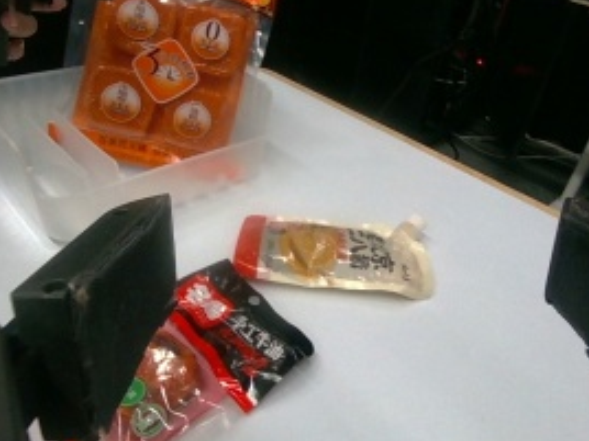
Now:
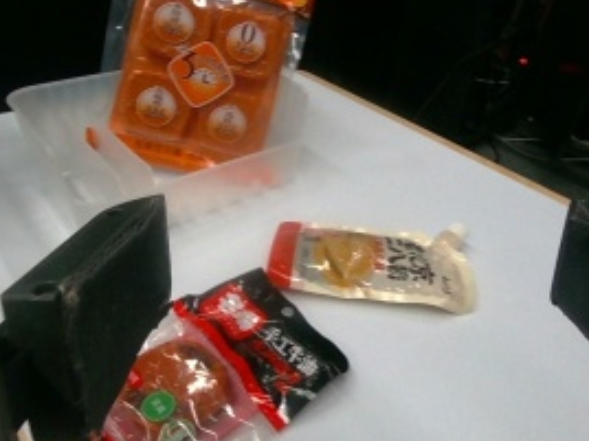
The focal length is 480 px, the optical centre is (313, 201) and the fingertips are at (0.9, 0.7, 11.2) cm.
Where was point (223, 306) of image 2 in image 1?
[190, 296]
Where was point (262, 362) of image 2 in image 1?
[230, 348]
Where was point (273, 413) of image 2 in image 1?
[241, 396]
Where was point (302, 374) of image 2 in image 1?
[269, 358]
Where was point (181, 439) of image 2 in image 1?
[152, 423]
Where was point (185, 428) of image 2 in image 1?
[156, 413]
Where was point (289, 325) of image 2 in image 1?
[255, 313]
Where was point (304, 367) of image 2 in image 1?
[271, 352]
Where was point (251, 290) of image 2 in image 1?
[218, 281]
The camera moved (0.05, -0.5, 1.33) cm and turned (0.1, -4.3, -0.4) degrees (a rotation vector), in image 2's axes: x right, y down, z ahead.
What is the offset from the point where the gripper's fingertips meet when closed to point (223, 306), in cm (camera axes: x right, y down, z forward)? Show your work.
Same point in image 1: (190, 296)
Lens distortion: small
With the camera's turn undone = (190, 296) rotated by (-0.1, 4.3, 0.4) degrees = (227, 295)
Disparity in y = 295 − 306 = -11 px
Pixels from centre = 295 − 201 = 94 px
Depth = (focal length × move down − pixels from centre × move ahead) ÷ disparity = (480 × (-0.5) − 94 × 1.33) ÷ (-11) = (-240 − 125.02) ÷ (-11) = -365.02 ÷ (-11) = 33.2 cm
Right of the camera = (x − centre x) × depth ÷ focal length = (223 − 313) × 33.2 ÷ 480 = -6.2 cm
Down from the camera = (y − centre y) × depth ÷ focal length = (306 − 201) × 33.2 ÷ 480 = 7.3 cm
From the fingertips = (right, down, depth) − fingertips = (-6.2, 7.3, 33.2) − (0.9, 0.7, 11.2) = (-7.1, 6.6, 22.0) cm
Would the fingertips close on that exact spot? no
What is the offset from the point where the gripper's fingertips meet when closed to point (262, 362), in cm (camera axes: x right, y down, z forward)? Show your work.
Same point in image 1: (230, 348)
Lens distortion: small
With the camera's turn undone = (230, 348) rotated by (-0.1, 4.3, 0.4) degrees = (266, 347)
Disparity in y = 347 − 362 = -15 px
Pixels from centre = 347 − 201 = 146 px
Depth = (focal length × move down − pixels from centre × move ahead) ÷ disparity = (480 × (-0.5) − 146 × 1.33) ÷ (-15) = (-240 − 194.18) ÷ (-15) = -434.18 ÷ (-15) = 28.9 cm
Right of the camera = (x − centre x) × depth ÷ focal length = (262 − 313) × 28.9 ÷ 480 = -3.1 cm
Down from the camera = (y − centre y) × depth ÷ focal length = (362 − 201) × 28.9 ÷ 480 = 9.7 cm
From the fingertips = (right, down, depth) − fingertips = (-3.1, 9.7, 28.9) − (0.9, 0.7, 11.2) = (-4.0, 9.0, 17.7) cm
Would the fingertips close on that exact spot? no
